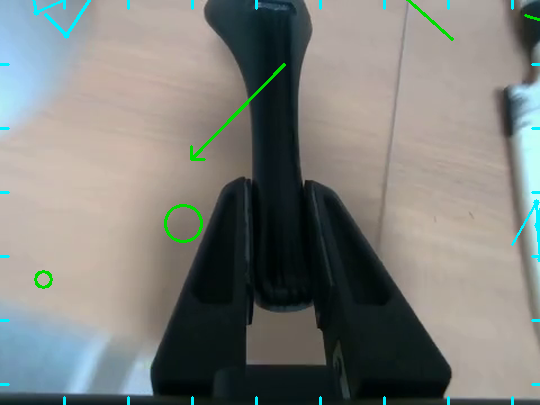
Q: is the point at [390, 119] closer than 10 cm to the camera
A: no
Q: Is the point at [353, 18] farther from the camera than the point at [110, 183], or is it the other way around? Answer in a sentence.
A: Comparing how far the point at [353, 18] and the point at [110, 183] are from the camera, the farther is the point at [353, 18].
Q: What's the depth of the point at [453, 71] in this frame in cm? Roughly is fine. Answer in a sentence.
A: From the viewpoint of this photo, the point at [453, 71] is 26 cm away.
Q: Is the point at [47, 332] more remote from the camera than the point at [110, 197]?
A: no
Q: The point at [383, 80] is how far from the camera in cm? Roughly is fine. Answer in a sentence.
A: The camera sees the point at [383, 80] at a depth of 25 cm.
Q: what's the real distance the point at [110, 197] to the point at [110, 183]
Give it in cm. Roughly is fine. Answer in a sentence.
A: The point at [110, 197] and the point at [110, 183] sit about 1 cm from each other.
